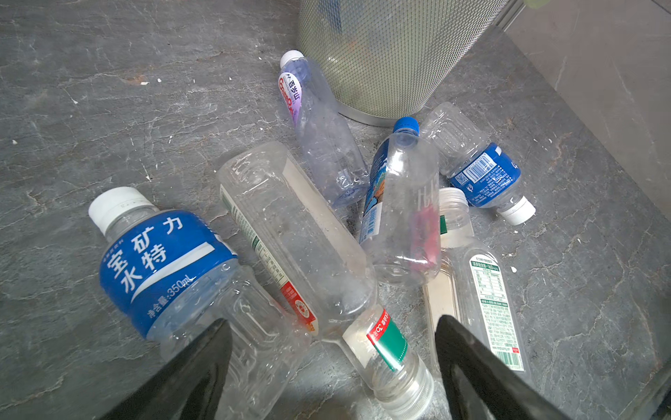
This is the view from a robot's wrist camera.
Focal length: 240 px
Turn the image upside down: which of the white-capped bottle @ <163, 261> or the red-and-green-banded bottle @ <385, 349> would now appear lower?
the white-capped bottle
In which direction, left or right, would the white-capped bottle @ <163, 261> travel across the frame if it were brought toward the middle?
right
Does `assert z(the purple-labelled bottle @ <315, 127>) <= z(the red-and-green-banded bottle @ <385, 349>)` pass, with z the distance along the camera's optical axis?
no
